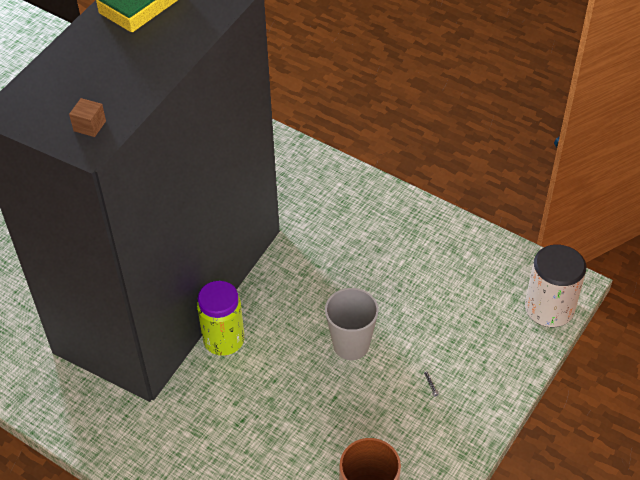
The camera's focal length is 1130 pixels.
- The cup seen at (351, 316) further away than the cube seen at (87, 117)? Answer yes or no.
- yes
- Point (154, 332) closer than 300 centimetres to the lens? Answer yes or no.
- yes
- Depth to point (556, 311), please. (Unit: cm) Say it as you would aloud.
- one hundred sixty-three centimetres
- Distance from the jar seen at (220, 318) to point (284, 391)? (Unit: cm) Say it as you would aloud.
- fourteen centimetres
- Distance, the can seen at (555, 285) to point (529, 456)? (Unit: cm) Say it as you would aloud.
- eighty-eight centimetres
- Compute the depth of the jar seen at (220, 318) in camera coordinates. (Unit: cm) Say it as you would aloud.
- one hundred fifty-seven centimetres
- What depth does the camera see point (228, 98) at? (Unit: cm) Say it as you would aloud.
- one hundred forty-four centimetres
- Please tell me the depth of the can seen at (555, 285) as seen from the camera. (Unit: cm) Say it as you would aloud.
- one hundred fifty-eight centimetres
